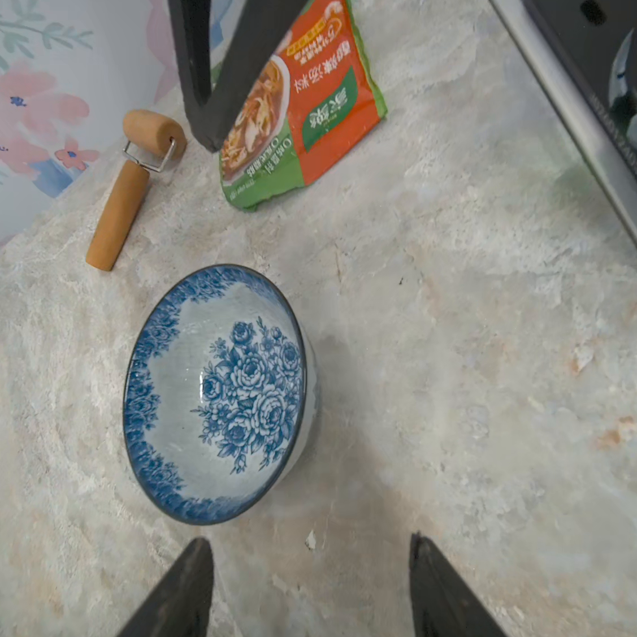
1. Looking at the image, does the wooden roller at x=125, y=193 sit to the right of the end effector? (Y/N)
N
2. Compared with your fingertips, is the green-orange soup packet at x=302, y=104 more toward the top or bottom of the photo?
top
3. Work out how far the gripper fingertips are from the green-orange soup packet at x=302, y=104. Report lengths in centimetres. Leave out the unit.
26.0
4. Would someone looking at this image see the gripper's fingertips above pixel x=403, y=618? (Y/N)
Y
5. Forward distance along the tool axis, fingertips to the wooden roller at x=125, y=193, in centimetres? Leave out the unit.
28.1
